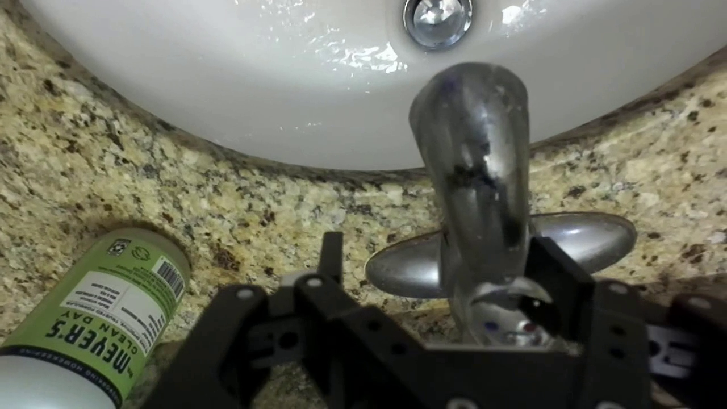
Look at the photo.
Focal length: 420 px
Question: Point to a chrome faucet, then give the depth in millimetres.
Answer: (483, 181), 134 mm

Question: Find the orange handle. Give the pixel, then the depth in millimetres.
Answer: I can't spot any orange handle.

